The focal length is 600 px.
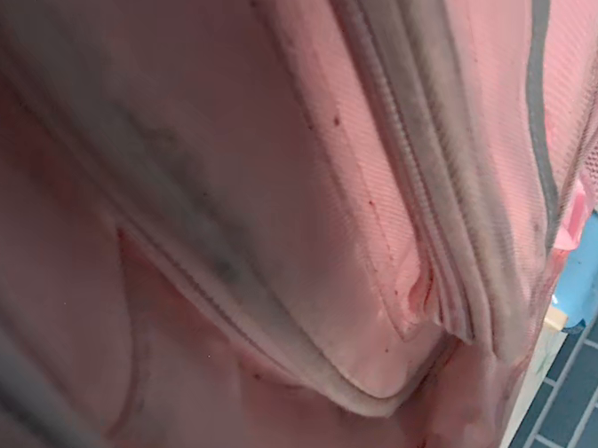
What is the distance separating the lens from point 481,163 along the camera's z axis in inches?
4.27

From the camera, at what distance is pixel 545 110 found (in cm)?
12.9

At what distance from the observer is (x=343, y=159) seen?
10.4 cm

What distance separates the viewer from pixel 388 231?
117 millimetres

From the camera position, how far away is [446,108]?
0.098 meters

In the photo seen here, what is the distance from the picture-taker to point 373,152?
0.104 meters

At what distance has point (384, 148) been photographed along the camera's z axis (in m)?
0.104

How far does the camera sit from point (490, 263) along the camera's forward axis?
123 mm
